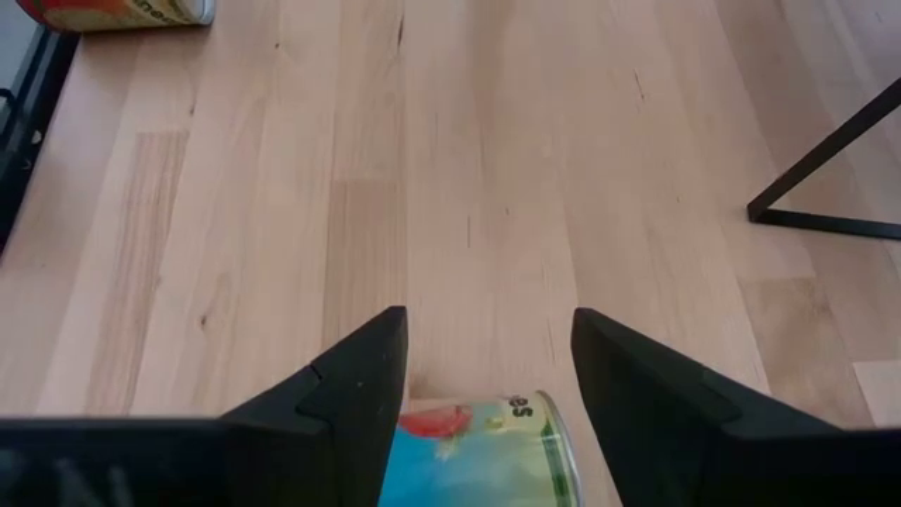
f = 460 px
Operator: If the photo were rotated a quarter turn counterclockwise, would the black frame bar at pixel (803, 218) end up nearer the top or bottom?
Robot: top
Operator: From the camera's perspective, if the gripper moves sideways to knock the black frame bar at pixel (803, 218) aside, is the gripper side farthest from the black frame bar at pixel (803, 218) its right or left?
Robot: left
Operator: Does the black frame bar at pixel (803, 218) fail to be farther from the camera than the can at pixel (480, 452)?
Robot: no
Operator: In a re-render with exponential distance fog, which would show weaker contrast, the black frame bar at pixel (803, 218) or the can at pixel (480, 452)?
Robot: the black frame bar
